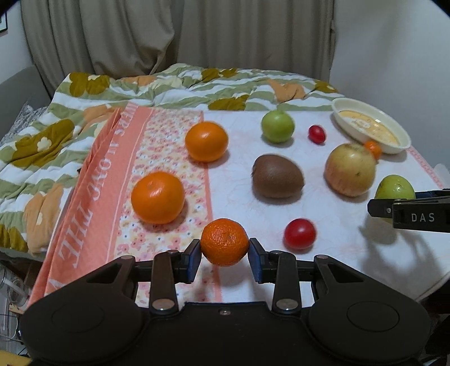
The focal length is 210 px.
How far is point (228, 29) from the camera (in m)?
1.07
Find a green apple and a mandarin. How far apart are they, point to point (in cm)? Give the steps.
Green apple: at (277, 124), depth ≈ 29.2 cm
Mandarin: at (158, 194), depth ≈ 19.8 cm
Gap in the image plane ≈ 17.7 cm
Depth gap = 29.2 − 19.8 = 9.4 cm
Straight-line distance = √(gap in the image plane² + depth gap²) = √(17.7² + 9.4²) = 20.0 cm
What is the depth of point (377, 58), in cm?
73.0
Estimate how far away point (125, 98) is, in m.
0.81
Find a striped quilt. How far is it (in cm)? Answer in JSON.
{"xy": [58, 156], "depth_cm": 59.6}
